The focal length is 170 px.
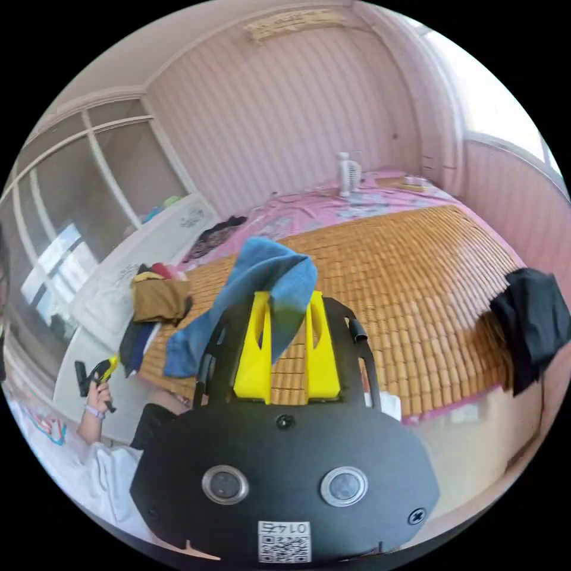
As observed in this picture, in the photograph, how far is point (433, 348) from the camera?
0.793 feet

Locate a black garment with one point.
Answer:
(533, 327)

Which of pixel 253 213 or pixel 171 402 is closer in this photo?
pixel 171 402

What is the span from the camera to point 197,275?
0.917 meters

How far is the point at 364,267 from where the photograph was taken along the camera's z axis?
1.522 feet

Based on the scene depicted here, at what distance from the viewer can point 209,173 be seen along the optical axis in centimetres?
140.3

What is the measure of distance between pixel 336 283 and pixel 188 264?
1.159 m

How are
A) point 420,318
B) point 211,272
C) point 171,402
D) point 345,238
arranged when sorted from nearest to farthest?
point 420,318 < point 171,402 < point 345,238 < point 211,272

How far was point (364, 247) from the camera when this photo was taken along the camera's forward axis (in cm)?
52.9

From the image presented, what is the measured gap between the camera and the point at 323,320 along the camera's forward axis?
0.292 ft

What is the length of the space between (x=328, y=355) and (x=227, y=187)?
6.429 ft

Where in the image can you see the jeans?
[268, 267]

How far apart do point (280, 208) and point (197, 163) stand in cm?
115.3

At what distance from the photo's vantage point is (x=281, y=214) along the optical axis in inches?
42.61

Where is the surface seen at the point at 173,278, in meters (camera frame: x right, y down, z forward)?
(-0.598, -0.069, 0.759)

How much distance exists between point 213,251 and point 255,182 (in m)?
0.931

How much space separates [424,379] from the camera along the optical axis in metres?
0.216

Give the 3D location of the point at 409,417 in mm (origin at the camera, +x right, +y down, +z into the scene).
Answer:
(206, 213, 187)

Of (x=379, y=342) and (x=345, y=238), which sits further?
(x=345, y=238)

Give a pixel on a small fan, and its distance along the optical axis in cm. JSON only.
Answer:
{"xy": [348, 172], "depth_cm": 79.4}
